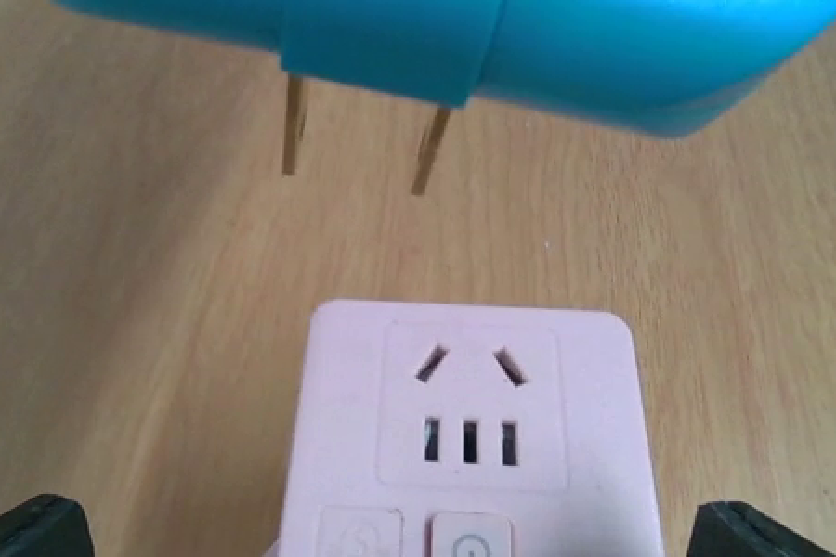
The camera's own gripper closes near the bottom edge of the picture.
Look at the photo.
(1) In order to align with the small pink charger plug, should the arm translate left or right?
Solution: right
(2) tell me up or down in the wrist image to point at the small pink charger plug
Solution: down
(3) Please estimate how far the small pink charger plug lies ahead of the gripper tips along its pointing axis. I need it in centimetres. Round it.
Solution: 1
